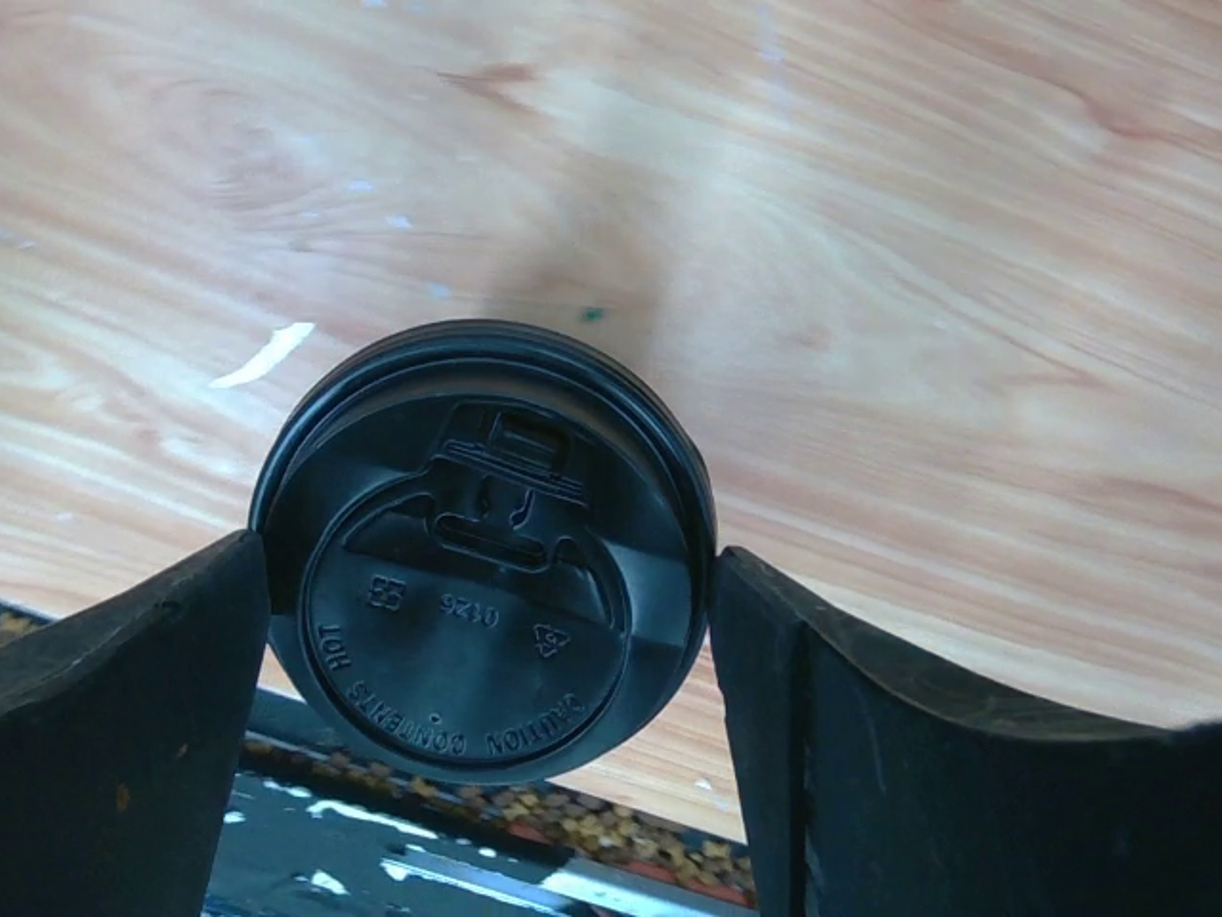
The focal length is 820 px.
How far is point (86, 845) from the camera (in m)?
0.087
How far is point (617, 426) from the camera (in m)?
0.137
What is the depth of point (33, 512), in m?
0.257
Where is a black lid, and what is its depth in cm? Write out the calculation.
Pixel: (485, 507)
Opposite edges: (483, 321), (483, 782)
Size in the image = 782 - 321 = 461 px
Physical size ≈ 8.4 cm
Distance from the camera = focal length * physical size / size in the image = 820 * 8.4 / 461 = 14.9 cm
